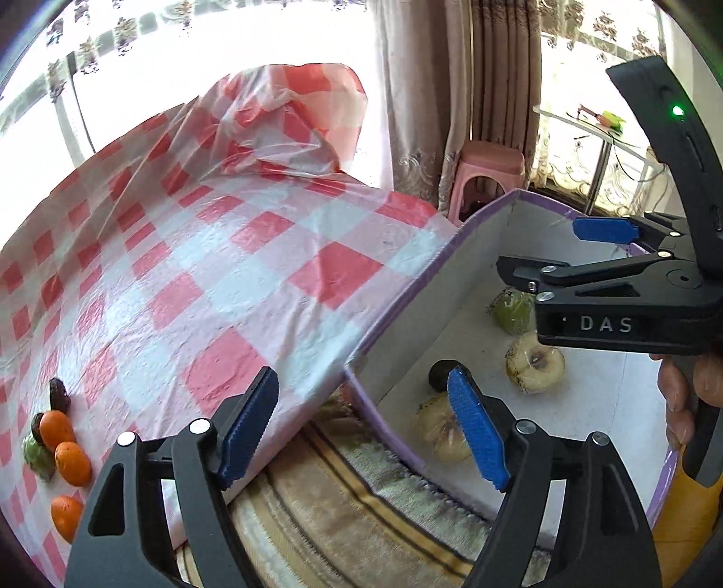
Operator: between the spot at pixel (510, 316) and the spot at pixel (510, 238) which is further from camera
Answer in JSON.
Robot: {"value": "spot at pixel (510, 238)"}
Operator: Determine whether the spot at pixel (445, 411) or the spot at pixel (143, 192) is closer to the camera. Answer in JSON.
Robot: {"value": "spot at pixel (445, 411)"}
Operator: How long would a straight line from the spot at pixel (510, 316) to the spot at pixel (442, 372) be? (Unit: mm) Answer in JSON.
Robot: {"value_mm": 109}
